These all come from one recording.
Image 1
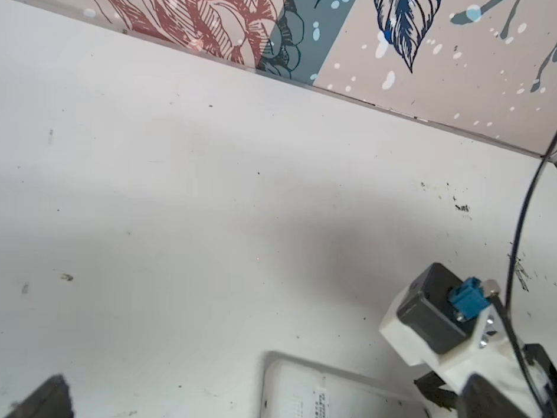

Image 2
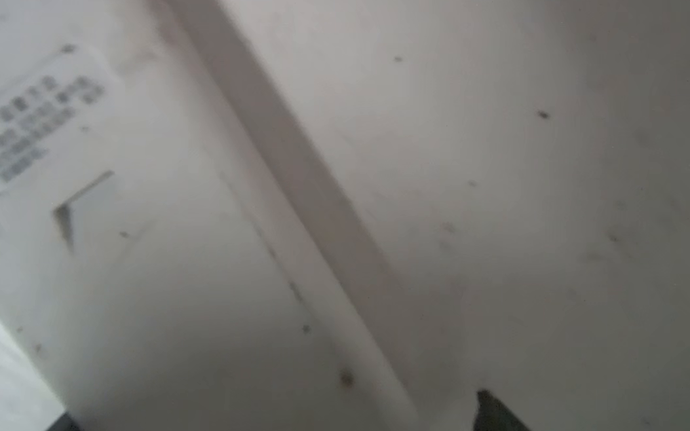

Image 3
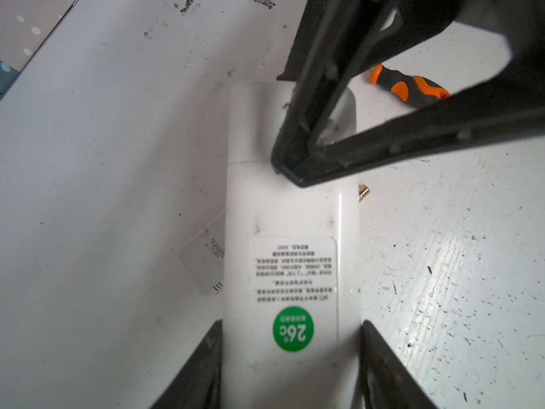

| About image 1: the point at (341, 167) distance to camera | 17.9 inches |
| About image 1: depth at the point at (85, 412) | 9.0 inches |
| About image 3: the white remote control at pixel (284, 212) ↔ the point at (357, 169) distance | 1.3 inches |
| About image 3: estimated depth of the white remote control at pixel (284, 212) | 3.5 inches |
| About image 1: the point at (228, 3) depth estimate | 17.4 inches |
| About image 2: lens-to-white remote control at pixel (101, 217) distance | 2.9 inches |
